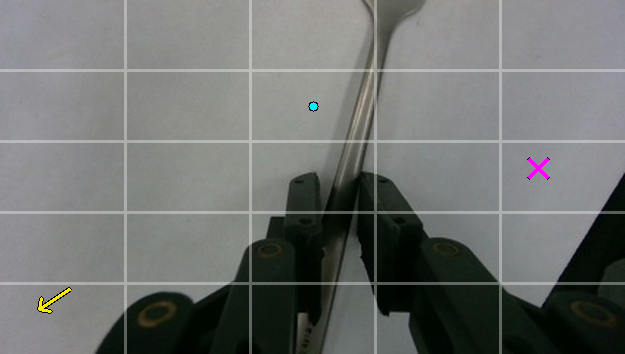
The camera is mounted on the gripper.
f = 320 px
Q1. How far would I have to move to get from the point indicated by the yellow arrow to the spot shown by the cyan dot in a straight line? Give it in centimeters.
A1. About 11.9cm

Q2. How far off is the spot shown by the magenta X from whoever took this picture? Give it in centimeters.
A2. About 11.1cm

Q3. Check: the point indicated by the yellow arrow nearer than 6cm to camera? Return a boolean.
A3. False

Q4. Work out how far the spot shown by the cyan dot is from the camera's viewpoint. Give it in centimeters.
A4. About 10.7cm

